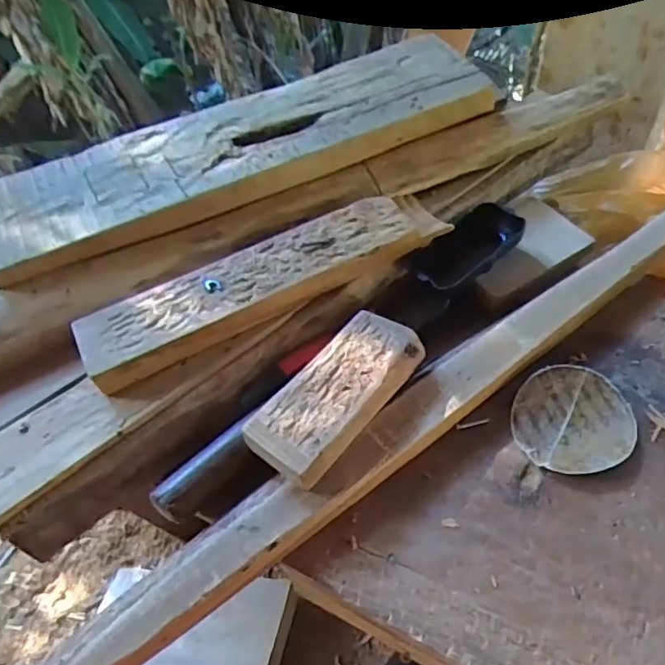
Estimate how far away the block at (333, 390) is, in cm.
40.8
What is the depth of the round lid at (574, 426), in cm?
42.8
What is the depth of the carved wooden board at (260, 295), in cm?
45.1
